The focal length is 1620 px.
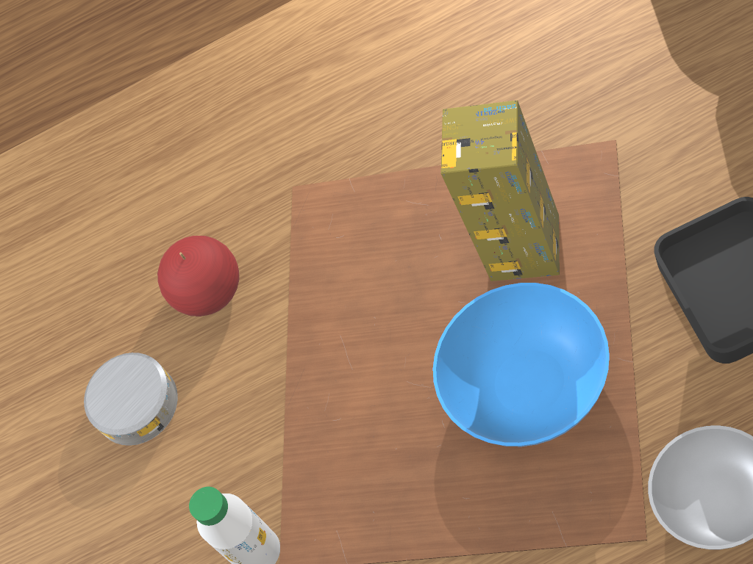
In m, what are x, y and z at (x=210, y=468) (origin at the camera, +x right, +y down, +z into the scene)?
(-0.155, 0.174, 1.516)

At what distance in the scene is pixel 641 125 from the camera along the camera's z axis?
1.558m

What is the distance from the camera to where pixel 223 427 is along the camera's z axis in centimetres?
153.2

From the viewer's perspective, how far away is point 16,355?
5.365 feet

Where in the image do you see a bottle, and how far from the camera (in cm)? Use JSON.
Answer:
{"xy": [233, 528], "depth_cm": 137.2}

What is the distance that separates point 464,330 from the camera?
1.471 metres

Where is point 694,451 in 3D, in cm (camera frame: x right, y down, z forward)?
(27.1, 14.4, 138.2)

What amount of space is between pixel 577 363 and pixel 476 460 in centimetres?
12.6

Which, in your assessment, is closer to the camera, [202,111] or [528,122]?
[528,122]

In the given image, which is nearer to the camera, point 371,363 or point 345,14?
point 371,363

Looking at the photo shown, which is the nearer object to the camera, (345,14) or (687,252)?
(687,252)

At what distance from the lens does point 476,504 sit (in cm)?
142.5

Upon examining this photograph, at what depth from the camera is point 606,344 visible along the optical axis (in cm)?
140.9

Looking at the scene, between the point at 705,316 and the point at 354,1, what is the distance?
0.537m

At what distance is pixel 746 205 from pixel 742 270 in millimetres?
62

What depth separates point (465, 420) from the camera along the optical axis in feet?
4.700

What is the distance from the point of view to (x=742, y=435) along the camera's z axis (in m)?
1.361

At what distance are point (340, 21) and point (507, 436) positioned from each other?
0.528m
